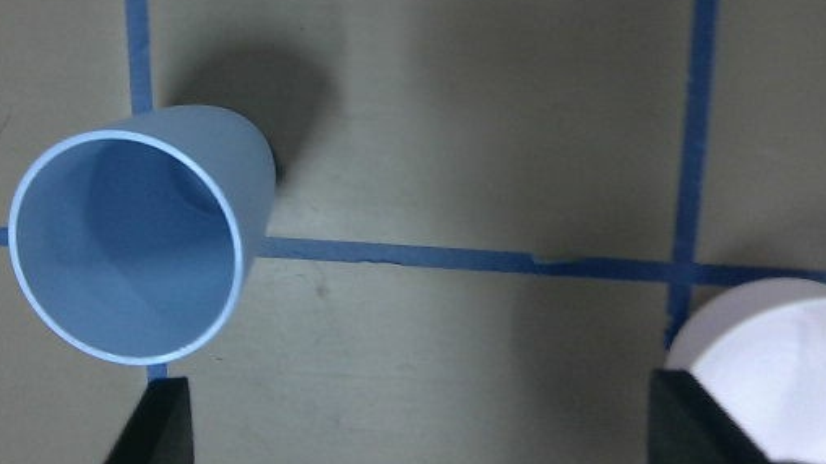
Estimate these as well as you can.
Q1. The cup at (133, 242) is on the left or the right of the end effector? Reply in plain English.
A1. In the photo, the cup at (133, 242) is found to the left of the gripper.

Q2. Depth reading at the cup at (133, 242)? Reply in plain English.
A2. From where the picture was taken, the cup at (133, 242) is about 26 centimetres away.

